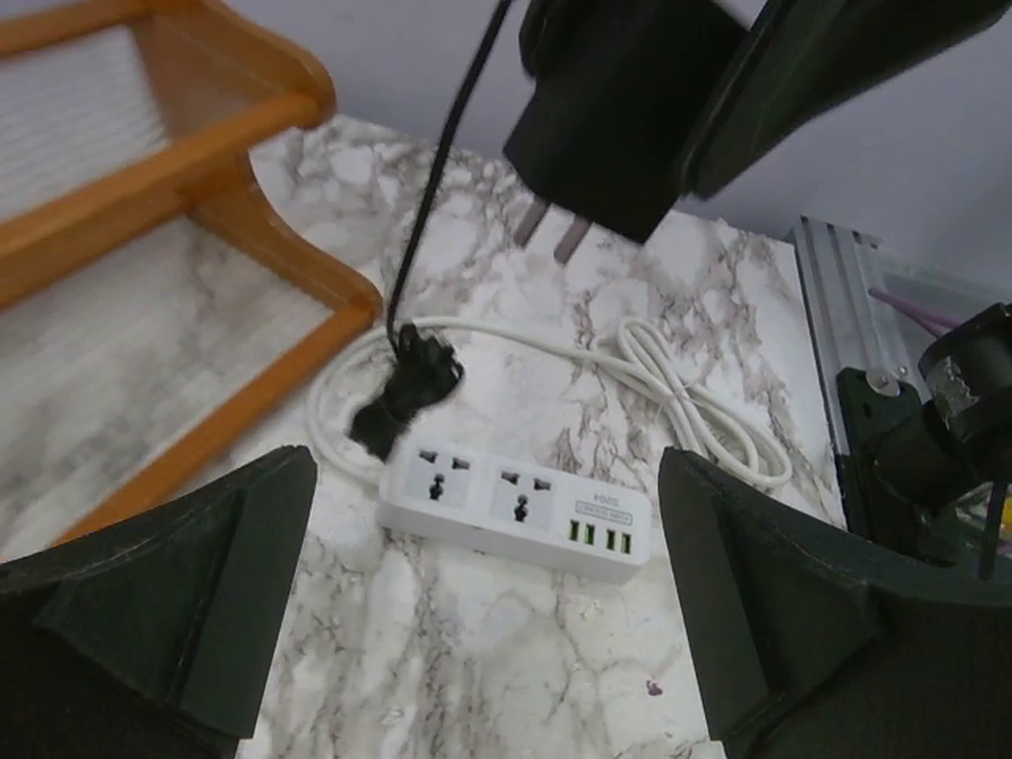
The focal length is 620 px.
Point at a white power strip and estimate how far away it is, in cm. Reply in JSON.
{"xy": [451, 494], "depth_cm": 35.0}
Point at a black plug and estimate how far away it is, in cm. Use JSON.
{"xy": [427, 375], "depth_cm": 20.1}
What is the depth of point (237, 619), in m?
0.108
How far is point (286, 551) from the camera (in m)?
0.131
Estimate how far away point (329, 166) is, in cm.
54.9
